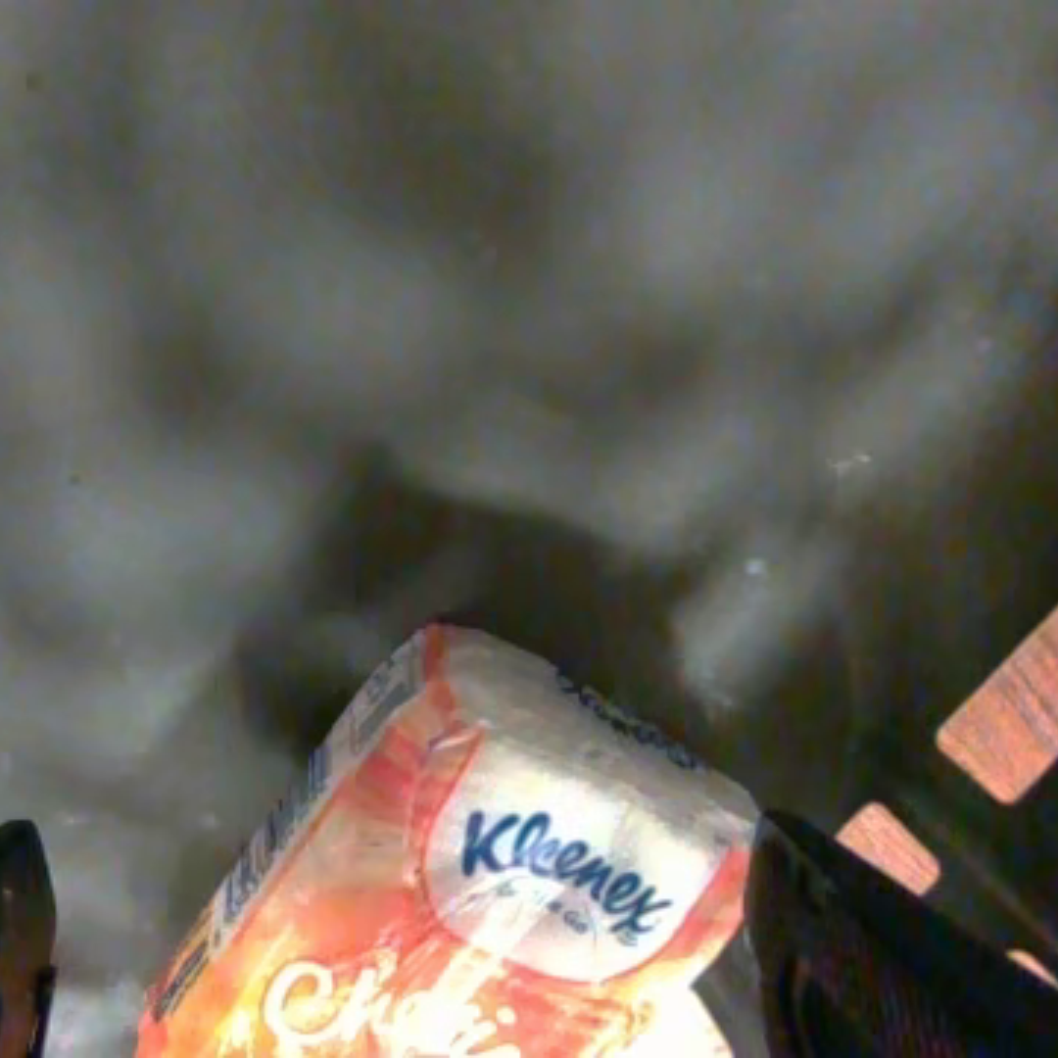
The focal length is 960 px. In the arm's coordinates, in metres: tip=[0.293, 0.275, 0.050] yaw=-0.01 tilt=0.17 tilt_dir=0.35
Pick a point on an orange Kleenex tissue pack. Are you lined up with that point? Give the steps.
Orange Kleenex tissue pack: pixel (551, 839)
Where the gripper would land: (374, 767)
Error right in the picture: about 0.020 m
Error up in the picture: about -0.009 m
Picture right, in the arm's axes = (cos(yaw), sin(yaw)) = (cos(-0.01), sin(-0.01)) = (1.000, -0.010)
Picture up, in the arm's axes = (-sin(yaw), cos(yaw)) = (0.010, 1.000)
Move = error right * picture right + error up * picture up = 0.020 * (1.000, -0.010) + (-0.009) * (0.010, 1.000) = (0.020, -0.009) m
Target = tip + move = (0.293, 0.275) + (0.020, -0.009) = (0.313, 0.266) m
Distance to move = sqrt(0.020^2 + (-0.009)^2) = 0.022 m
Lined up (within 0.02 m)? 0.022 >= 0.02, so no
